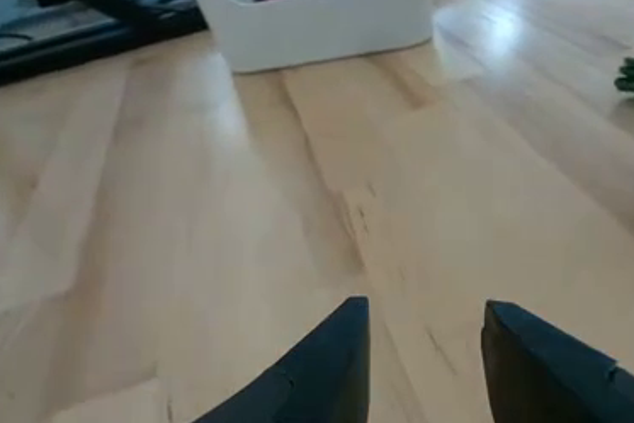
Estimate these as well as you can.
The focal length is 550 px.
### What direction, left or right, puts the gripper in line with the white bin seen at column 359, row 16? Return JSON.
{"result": "left"}

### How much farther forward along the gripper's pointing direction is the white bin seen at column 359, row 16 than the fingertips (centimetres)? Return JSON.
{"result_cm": 36}

